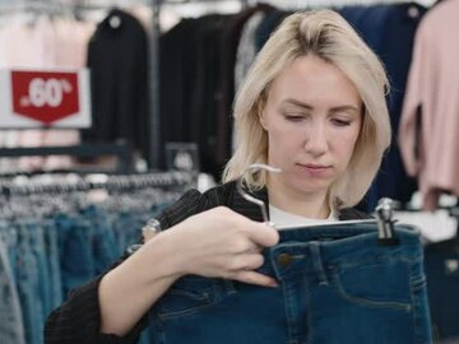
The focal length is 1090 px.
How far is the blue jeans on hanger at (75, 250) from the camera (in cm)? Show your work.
Endpoints: (60, 214), (69, 293)
Actual size ≈ 22.1 cm
Apparent size = sqrt((69 - 60)^2 + (293 - 214)^2) = 80 px
Depth = focal length * actual size / apparent size = 1090 * 22.1 / 80 = 301.1 cm
